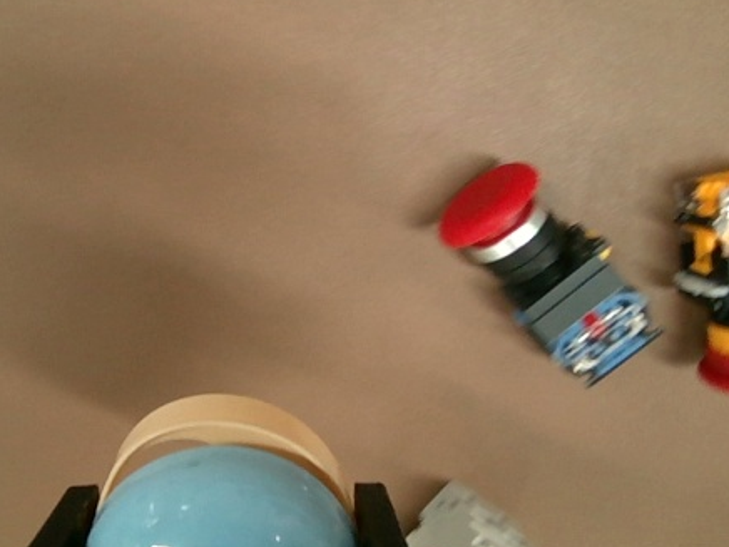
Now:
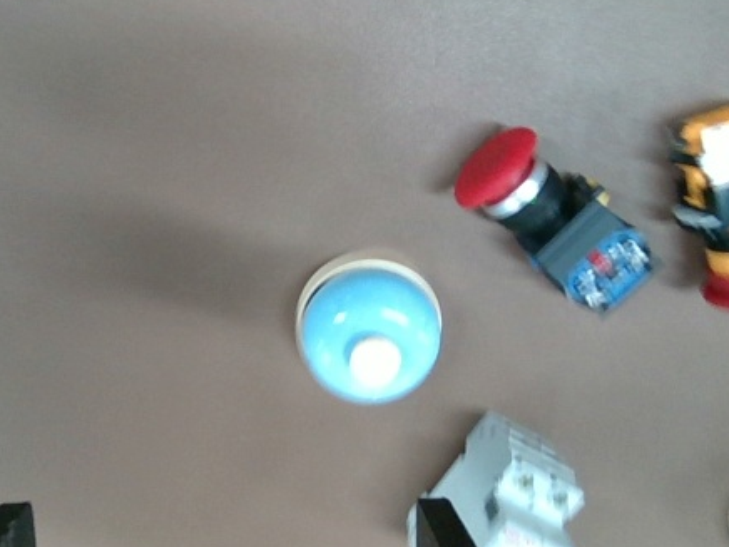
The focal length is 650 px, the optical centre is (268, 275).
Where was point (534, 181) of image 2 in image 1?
[530, 227]
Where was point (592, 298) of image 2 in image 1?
[579, 364]
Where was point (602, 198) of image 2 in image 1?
[605, 255]
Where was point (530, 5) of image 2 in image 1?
[542, 29]
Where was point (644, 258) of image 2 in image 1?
[641, 326]
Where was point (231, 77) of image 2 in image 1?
[198, 71]
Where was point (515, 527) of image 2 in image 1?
out of view
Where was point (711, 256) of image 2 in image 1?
[712, 330]
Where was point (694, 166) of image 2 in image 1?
[707, 229]
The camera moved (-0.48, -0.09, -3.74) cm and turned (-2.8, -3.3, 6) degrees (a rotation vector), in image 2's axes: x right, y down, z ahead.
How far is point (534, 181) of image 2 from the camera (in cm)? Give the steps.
Same point in image 1: (530, 227)
Lens distortion: small
Corrected for the turn = (530, 227) rotated by (2.8, 3.3, -6) degrees = (568, 163)
Disparity in x = 568 - 534 = 34 px
Pixels from centre = 568 - 268 = 300 px
Depth = (focal length * move right - pixels from centre * move ahead) / disparity = (650 * (-0.48) - 300 * (-3.74)) / 34 = (-312 - (-1122)) / 34 = 810 / 34 = 23.8 cm
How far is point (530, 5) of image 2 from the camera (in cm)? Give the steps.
Same point in image 1: (542, 29)
Lens distortion: small
Corrected for the turn = (542, 29) rotated by (2.8, 3.3, -6) degrees = (563, -46)
Disparity in y = -46 - 5 = -51 px
Pixels from centre = -46 - 275 = -321 px
Depth = (focal length * move down - pixels from centre * move ahead) / disparity = (650 * (-0.09) - (-321) * (-3.74)) / (-51) = (-58.5 - 1200.54) / (-51) = -1259.04 / (-51) = 24.7 cm
